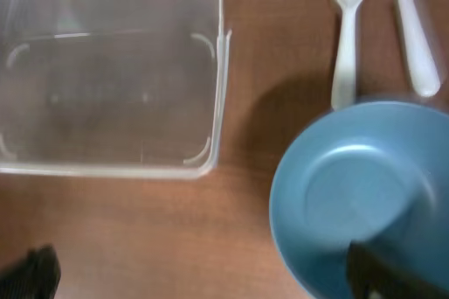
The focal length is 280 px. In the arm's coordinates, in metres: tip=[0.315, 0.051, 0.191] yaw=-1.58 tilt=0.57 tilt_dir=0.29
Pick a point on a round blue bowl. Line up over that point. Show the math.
Round blue bowl: at (372, 197)
Going straight down, the gripper lands at: (232, 212)
Offset right in the image ≈ 0.132 m
Offset up in the image ≈ 0.016 m
Image right, in the arm's axes = (cos(yaw), sin(yaw)) = (cos(-1.58), sin(-1.58)) = (-0.009, -1.000)
Image up, in the arm's axes = (-sin(yaw), cos(yaw)) = (1.000, -0.009)
Move = offset right · image right + offset up · image up = 0.132 · (-0.009, -1.000) + 0.016 · (1.000, -0.009) = (0.015, -0.132) m
Target = tip + move = (0.315, 0.051) + (0.015, -0.132) = (0.330, -0.081) m
Distance to move = √(0.015² + (-0.132)²) = 0.133 m
Lined up already (within 0.02 m)? 0.133 ≥ 0.02, so no
